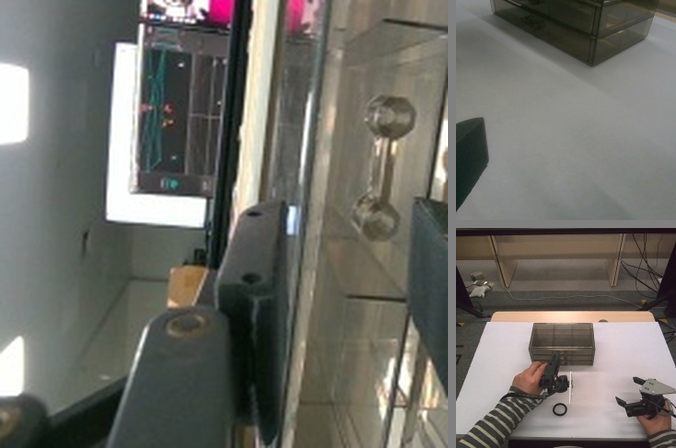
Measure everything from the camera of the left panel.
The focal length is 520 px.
What distance is the spot at (119, 318) from the camera at? Answer in a sentence.
Answer:
The range from the camera to the spot at (119, 318) is 3.98 metres.
Given 2 metres, is the spot at (32, 55) nearer the camera than that?
Answer:
No
Range to the spot at (17, 117)? Answer in a sentence.
Answer:
The distance between the lens and the spot at (17, 117) is 3.07 metres.
the spot at (193, 143) vs the spot at (88, 188), which is further away
Answer in a sentence.
Answer:
Between the spot at (193, 143) and the spot at (88, 188), the greater distance from the camera belongs to the spot at (88, 188).
Estimate depth: the spot at (211, 138). Answer in a sentence.
Answer:
The spot at (211, 138) is at a depth of 1.65 metres.
How far does the spot at (32, 55) sit from the spot at (211, 138)? Answer in a sentence.
Answer:
Going straight from the spot at (211, 138) to the spot at (32, 55) covers 1.94 metres.
What's the range from the camera to the spot at (143, 69)? Answer in a sentence.
Answer:
The spot at (143, 69) sits 1.60 metres from the camera.
